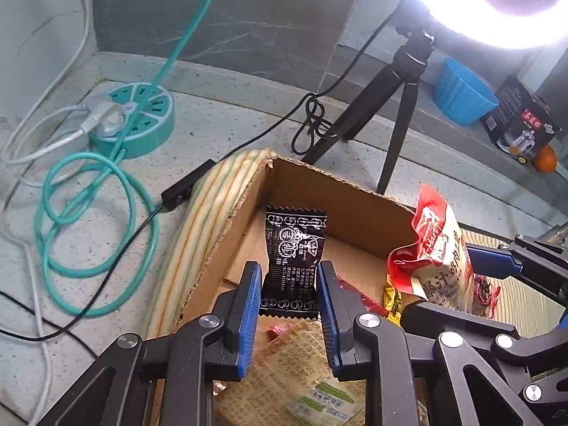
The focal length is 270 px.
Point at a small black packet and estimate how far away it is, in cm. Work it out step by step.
Position in the image: (295, 232)
Opposite edges: (288, 317), (296, 209)
Size in pixels = sqrt((296 - 288)**2 + (317 - 209)**2) = 108 px
Physical size ~ 5.0 cm
Depth = focal length * physical size / size in pixels = 270 * 5.0 / 108 = 12.5 cm
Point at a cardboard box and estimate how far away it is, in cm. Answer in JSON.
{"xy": [512, 134], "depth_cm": 34.1}
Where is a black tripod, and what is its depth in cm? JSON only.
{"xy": [408, 64], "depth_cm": 21.0}
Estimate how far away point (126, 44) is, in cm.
30.4
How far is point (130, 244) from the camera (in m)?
0.225
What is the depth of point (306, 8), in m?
0.258
